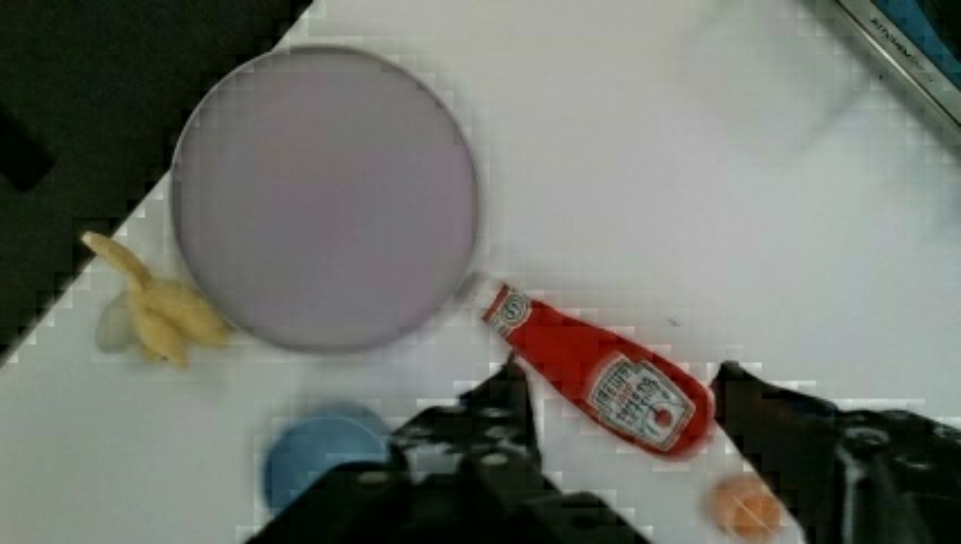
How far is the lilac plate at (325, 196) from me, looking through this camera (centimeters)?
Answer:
56.1 centimeters.
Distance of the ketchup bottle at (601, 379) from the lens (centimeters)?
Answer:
51.9 centimeters.
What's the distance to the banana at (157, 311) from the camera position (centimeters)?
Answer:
53.5 centimeters.
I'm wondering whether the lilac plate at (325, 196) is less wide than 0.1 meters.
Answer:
No.
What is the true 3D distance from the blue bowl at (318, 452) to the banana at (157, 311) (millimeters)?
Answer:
163 millimeters.
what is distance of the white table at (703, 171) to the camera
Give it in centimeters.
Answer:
59.0 centimeters.
